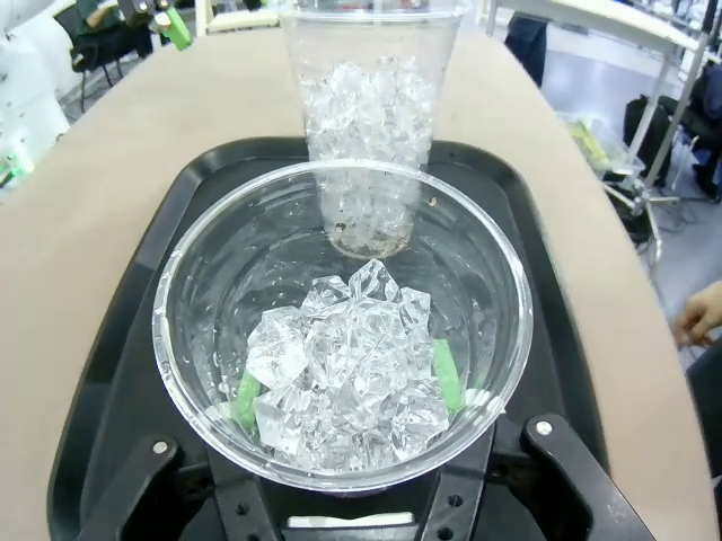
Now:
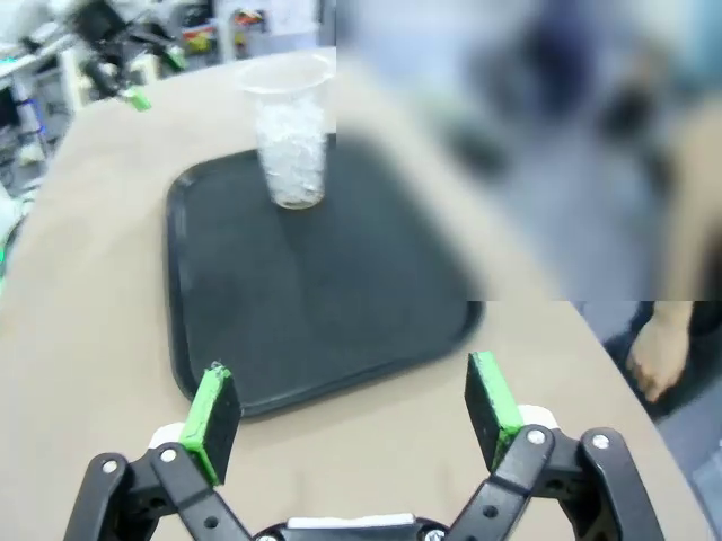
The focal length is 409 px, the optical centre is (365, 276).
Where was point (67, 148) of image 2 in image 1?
[130, 86]
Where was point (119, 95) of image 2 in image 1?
[168, 26]
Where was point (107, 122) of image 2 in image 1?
[189, 66]
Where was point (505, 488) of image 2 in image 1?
on the gripper
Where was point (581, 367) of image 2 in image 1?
out of view
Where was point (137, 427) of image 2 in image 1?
out of view
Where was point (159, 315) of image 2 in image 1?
[83, 360]
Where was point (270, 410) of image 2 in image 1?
out of view
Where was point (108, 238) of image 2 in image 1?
[96, 214]
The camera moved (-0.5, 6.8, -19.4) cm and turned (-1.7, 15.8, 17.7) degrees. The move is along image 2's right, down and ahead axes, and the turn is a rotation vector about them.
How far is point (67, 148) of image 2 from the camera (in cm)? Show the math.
Match in image 1: (130, 86)
Lens distortion: too large to triangulate
Estimated depth ≈ 53.6 cm
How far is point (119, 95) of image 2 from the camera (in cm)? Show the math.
Match in image 1: (168, 26)
Lens distortion: too large to triangulate
Estimated depth ≈ 41.6 cm
